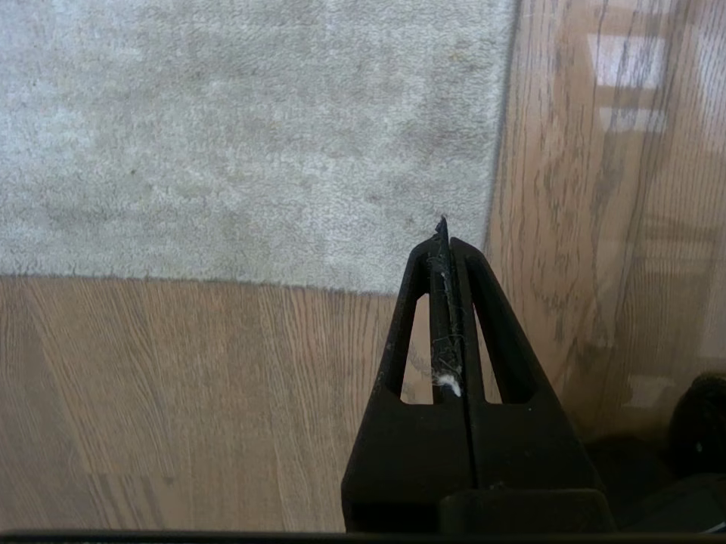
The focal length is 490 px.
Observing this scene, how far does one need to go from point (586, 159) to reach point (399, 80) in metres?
0.184

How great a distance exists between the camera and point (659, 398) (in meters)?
0.522

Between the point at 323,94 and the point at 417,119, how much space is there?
0.084 metres

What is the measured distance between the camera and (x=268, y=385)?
1.880 ft

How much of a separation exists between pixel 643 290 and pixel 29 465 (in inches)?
30.55

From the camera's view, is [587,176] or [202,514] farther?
[202,514]

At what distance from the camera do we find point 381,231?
45.6 cm

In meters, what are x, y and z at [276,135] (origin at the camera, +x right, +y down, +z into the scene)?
(-0.076, -0.122, 0.447)

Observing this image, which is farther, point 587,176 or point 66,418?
point 66,418

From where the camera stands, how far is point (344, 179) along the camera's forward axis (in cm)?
44.8

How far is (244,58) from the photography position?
0.426 m

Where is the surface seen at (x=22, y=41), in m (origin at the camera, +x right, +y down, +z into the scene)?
(-0.291, -0.198, 0.447)

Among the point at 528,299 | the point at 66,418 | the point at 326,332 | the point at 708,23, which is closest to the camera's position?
the point at 708,23

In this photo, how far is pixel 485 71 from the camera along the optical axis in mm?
402

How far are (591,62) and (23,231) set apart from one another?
1.870 feet

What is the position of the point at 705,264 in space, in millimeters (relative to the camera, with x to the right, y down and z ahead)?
(341, -8, 457)

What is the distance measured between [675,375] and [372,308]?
13.48 inches

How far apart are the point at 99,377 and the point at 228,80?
0.383 meters

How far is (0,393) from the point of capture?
62.3 cm

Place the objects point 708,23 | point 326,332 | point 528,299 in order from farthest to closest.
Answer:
point 326,332 > point 528,299 > point 708,23

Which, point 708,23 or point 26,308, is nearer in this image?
point 708,23

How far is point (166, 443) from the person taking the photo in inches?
24.59

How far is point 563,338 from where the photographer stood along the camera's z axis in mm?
508
